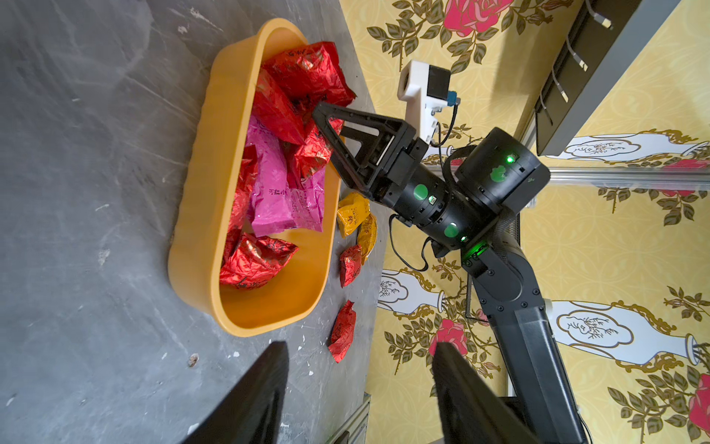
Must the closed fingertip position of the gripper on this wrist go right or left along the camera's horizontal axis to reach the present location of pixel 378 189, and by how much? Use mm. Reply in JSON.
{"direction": "right", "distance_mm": 22}

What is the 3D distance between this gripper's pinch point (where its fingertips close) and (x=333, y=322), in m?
0.429

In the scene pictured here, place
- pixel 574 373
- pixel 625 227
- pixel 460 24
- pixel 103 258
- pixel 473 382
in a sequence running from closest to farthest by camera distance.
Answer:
pixel 473 382, pixel 103 258, pixel 460 24, pixel 574 373, pixel 625 227

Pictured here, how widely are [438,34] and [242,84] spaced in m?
0.468

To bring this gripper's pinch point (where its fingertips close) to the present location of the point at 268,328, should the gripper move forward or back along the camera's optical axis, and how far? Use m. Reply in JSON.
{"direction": "forward", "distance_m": 0.110}

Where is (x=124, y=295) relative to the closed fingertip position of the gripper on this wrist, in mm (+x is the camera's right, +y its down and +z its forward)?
(-157, 0, 71)

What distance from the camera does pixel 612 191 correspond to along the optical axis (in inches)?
30.18

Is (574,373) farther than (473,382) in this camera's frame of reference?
Yes

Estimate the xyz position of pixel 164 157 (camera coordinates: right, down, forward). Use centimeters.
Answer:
(-14.3, -4.0, 18.4)

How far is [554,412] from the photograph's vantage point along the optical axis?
10.59 inches

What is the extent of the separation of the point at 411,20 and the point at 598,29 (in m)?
0.287

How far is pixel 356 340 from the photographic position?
637mm

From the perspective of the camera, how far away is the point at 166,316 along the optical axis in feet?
0.634

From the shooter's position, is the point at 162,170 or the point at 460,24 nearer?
the point at 162,170

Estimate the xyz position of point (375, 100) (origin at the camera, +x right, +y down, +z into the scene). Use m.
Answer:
(0.052, -0.297, 0.684)

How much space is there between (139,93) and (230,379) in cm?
25.4

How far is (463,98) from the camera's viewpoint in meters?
0.626

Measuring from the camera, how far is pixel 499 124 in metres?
0.687

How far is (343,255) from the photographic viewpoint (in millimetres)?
486

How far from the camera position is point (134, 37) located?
16.2cm

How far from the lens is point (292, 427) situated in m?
0.377

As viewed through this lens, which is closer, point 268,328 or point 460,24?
point 268,328

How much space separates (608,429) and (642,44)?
2.670 ft

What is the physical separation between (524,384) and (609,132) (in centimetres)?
70.1

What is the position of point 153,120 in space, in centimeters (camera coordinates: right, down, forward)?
(-14.4, -6.3, 17.6)

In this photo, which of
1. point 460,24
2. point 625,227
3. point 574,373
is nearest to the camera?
point 460,24

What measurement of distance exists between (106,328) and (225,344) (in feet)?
0.354
